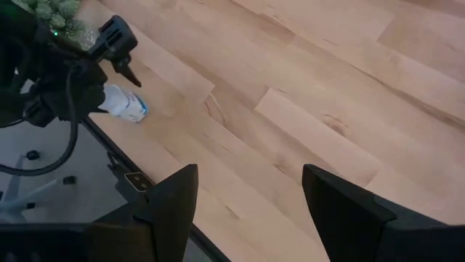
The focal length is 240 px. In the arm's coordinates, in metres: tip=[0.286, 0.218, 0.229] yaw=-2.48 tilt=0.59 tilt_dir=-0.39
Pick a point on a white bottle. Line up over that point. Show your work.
White bottle: at (123, 104)
Going straight down, the gripper lands at: (292, 168)
Error right in the image ≈ -0.251 m
Error up in the image ≈ 0.099 m
Image right, in the arm's axes = (cos(yaw), sin(yaw)) = (cos(-2.48), sin(-2.48)) = (-0.789, -0.614)
Image up, in the arm's axes = (-sin(yaw), cos(yaw)) = (0.614, -0.789)
Move = error right · image right + error up · image up = -0.251 · (-0.789, -0.614) + 0.099 · (0.614, -0.789) = (0.259, 0.076) m
New position = tip + move = (0.286, 0.218) + (0.259, 0.076) = (0.545, 0.294) m
Distance to move = √(0.259² + 0.076²) = 0.270 m
Lined up already (within 0.02 m)? 0.270 ≥ 0.02, so no
